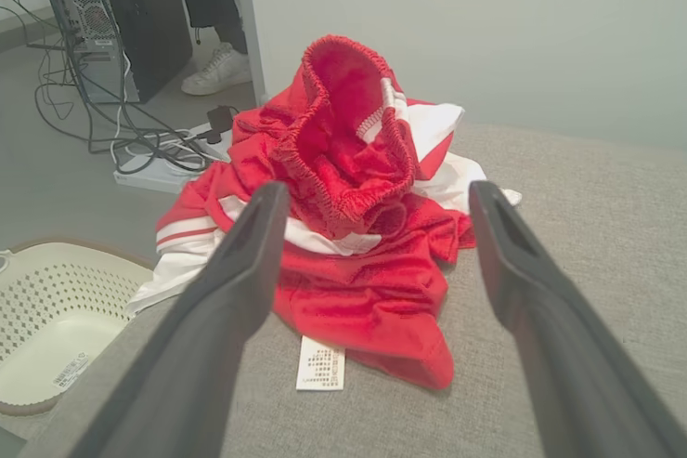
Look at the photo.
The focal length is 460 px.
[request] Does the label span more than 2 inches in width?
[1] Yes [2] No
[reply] [2] No
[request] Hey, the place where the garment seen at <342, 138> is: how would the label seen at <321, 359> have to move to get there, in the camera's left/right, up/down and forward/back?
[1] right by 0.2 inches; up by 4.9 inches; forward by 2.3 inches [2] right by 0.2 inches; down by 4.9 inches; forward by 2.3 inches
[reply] [1] right by 0.2 inches; up by 4.9 inches; forward by 2.3 inches
